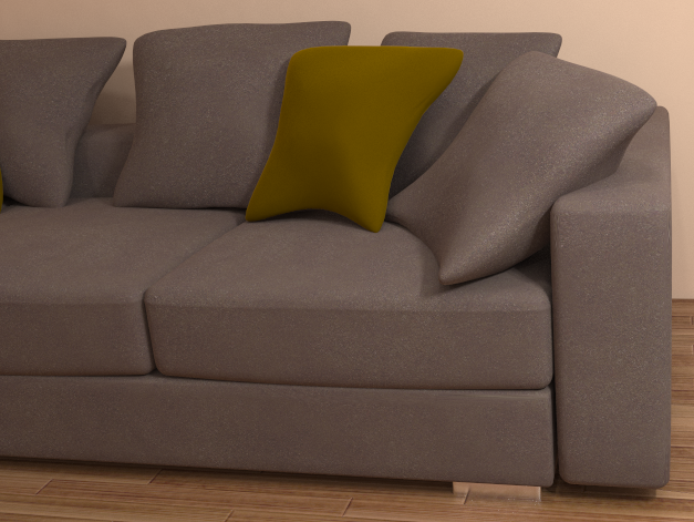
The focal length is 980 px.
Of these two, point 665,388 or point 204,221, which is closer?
point 665,388

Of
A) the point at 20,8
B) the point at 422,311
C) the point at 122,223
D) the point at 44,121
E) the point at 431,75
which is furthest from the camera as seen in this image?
the point at 20,8

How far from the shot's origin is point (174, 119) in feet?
10.4

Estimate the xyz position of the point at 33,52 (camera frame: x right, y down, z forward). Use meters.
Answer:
(-1.12, -0.75, 3.61)

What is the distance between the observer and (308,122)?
279 cm

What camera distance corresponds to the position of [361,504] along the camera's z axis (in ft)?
8.05

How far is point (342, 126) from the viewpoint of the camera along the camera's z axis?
2.70 metres

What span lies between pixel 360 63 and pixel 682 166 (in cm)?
131

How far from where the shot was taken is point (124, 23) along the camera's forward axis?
3872mm

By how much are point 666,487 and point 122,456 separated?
1.42 m

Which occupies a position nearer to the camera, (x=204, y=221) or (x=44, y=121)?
(x=204, y=221)

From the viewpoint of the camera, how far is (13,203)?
3.66 metres

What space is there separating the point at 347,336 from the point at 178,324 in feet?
1.44

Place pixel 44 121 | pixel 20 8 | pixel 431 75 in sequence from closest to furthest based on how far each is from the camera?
pixel 431 75 < pixel 44 121 < pixel 20 8

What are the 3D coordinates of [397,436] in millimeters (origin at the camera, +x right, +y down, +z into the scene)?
(126, 429, 2408)

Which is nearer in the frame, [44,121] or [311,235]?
[311,235]

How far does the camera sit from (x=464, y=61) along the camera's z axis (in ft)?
9.39

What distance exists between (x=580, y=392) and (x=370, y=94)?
39.8 inches

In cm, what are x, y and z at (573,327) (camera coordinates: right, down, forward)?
(51, 15, 219)

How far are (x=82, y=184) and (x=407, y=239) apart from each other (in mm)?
1532

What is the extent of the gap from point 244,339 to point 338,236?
1.37 ft

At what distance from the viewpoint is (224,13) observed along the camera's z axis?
12.3 ft

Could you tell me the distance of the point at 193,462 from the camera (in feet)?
8.59
